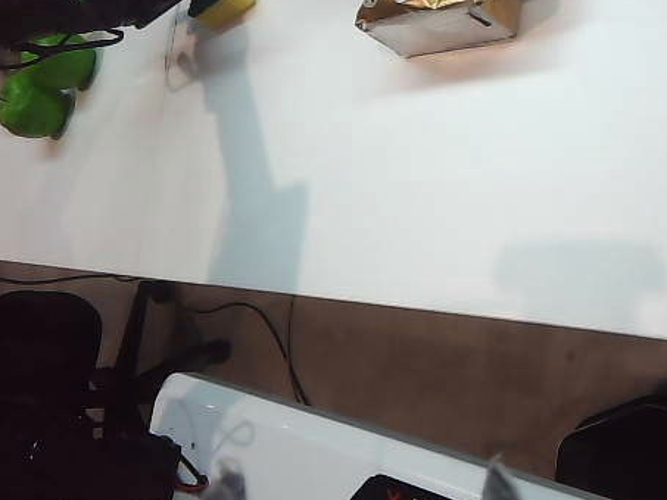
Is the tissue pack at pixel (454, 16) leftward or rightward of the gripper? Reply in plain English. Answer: right
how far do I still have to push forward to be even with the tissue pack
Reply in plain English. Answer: 34.9 centimeters in the pointing direction.
